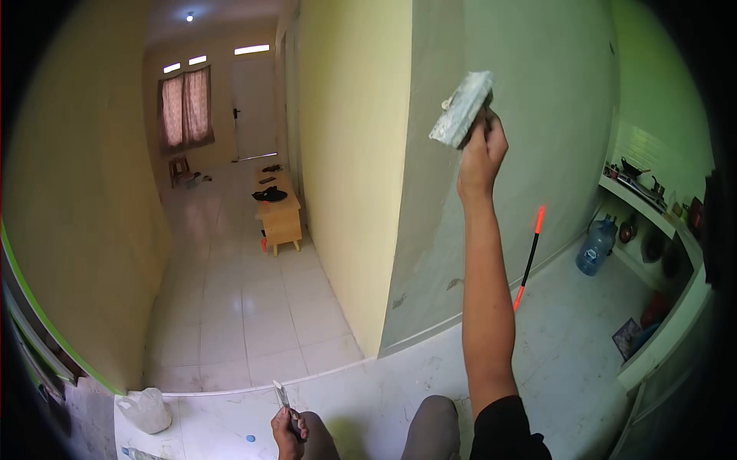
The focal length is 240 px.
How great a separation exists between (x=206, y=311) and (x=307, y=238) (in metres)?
1.026

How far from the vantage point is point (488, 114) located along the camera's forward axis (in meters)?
0.285

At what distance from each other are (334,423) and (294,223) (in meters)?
1.258

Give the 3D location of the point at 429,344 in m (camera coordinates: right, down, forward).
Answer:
(0.320, 0.531, 0.971)

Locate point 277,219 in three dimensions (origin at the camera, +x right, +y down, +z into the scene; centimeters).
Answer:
(-57.0, -7.5, 156.6)

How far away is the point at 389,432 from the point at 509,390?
687mm

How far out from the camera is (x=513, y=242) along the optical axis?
0.876 m

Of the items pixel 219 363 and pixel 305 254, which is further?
pixel 305 254

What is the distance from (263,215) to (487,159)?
155.7 centimetres

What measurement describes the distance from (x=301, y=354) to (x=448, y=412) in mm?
809

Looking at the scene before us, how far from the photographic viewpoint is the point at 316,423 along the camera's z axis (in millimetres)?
503

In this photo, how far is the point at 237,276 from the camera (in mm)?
1511

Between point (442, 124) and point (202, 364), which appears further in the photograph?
point (202, 364)

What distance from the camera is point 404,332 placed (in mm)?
873

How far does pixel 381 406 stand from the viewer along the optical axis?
72.6 cm

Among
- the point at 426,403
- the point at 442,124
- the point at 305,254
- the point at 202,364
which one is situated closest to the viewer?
the point at 442,124

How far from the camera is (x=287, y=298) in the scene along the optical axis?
4.588 feet

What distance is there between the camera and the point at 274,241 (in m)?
1.660

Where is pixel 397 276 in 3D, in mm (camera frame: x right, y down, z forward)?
(102, 128, 642)

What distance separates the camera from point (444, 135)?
28.4cm

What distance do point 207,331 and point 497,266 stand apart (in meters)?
1.462

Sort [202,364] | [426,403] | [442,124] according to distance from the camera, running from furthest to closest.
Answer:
[202,364] > [426,403] > [442,124]
